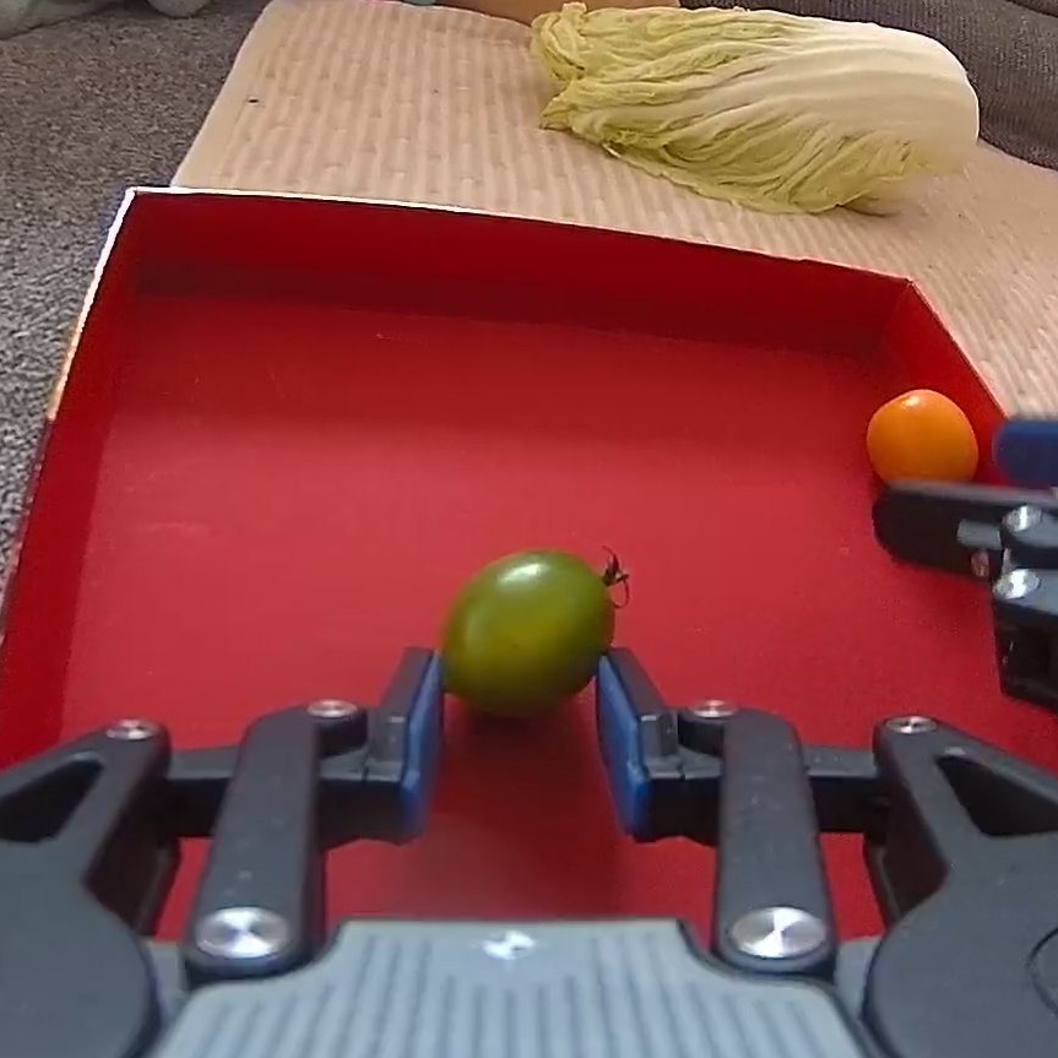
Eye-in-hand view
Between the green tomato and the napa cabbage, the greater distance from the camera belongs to the napa cabbage.
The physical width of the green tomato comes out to 2.8cm.
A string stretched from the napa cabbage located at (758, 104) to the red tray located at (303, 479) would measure 25.1cm.
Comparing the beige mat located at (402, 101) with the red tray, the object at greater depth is the beige mat.
